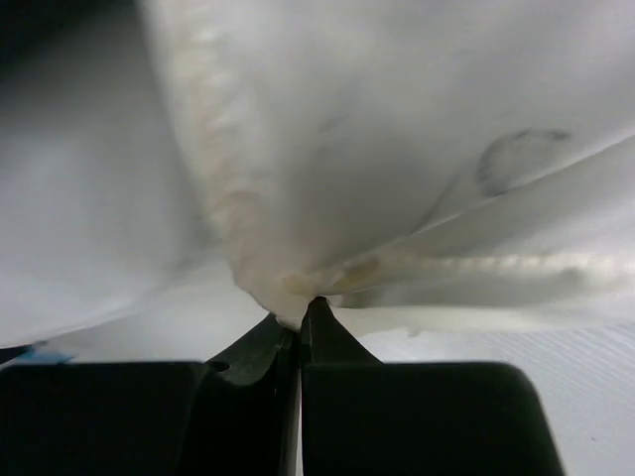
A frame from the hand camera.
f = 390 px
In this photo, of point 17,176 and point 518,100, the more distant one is point 17,176.
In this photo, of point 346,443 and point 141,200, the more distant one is point 141,200.
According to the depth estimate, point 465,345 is 20.7 centimeters from the camera.
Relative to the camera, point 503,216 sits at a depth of 19.1 centimeters.
